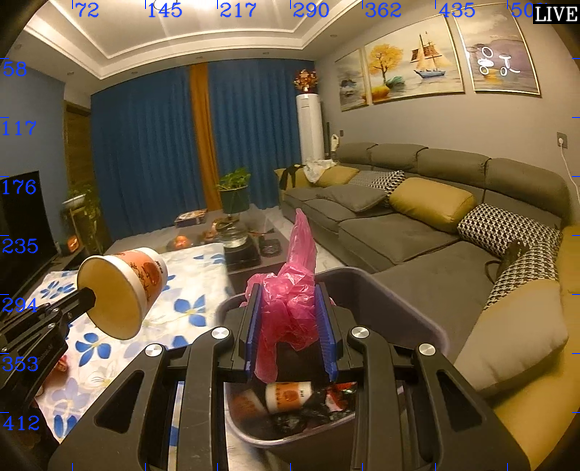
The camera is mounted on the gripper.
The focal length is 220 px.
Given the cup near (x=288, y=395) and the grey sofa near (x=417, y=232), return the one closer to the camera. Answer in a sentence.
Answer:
Checking the cup near (x=288, y=395) against the grey sofa near (x=417, y=232), the one with less depth is the cup.
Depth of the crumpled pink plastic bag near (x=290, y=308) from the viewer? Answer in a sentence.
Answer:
As far as I can tell, the crumpled pink plastic bag near (x=290, y=308) is 12.6 centimeters from the camera.
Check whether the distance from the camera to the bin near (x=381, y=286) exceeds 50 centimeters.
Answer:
no
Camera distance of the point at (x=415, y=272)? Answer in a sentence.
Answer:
The distance from the camera to the point at (x=415, y=272) is 79.6 centimeters.
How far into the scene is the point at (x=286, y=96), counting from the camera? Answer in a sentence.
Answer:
Looking through the camera, the point at (x=286, y=96) is about 296.5 centimeters away.
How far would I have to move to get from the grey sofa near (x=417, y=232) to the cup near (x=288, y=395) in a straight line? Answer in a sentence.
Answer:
distance from the grey sofa near (x=417, y=232) to the cup near (x=288, y=395) is roughly 120.5 centimeters
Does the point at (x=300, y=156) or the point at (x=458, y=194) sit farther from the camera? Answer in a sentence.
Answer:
Out of the point at (x=300, y=156) and the point at (x=458, y=194), the one further from the camera is the point at (x=300, y=156).
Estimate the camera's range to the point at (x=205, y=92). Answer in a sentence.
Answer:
From where the picture was taken, the point at (x=205, y=92) is about 257.4 centimeters away.
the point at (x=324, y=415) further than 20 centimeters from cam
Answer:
yes
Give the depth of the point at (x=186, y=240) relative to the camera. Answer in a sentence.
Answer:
From the lens, the point at (x=186, y=240) is about 118.2 centimeters away.
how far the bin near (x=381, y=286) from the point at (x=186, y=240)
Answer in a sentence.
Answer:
The bin near (x=381, y=286) and the point at (x=186, y=240) sit about 114.3 centimeters from each other.
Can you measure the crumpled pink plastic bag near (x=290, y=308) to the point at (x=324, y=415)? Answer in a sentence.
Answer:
The real-world distance between the crumpled pink plastic bag near (x=290, y=308) and the point at (x=324, y=415) is approximately 29.2 centimeters.
